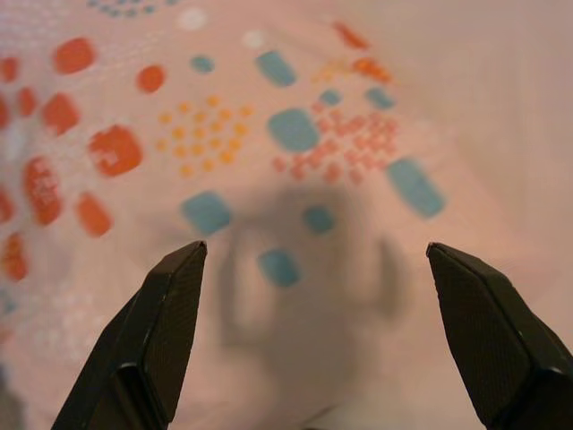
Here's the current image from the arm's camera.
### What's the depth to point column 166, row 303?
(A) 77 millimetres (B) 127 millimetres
(A)

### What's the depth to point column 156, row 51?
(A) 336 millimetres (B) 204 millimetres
(B)

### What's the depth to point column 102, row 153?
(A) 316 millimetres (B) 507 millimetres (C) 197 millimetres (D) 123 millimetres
(C)

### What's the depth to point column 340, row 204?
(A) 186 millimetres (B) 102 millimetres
(A)

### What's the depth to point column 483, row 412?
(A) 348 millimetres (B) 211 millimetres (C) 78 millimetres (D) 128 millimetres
(C)

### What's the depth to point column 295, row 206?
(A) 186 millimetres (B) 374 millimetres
(A)

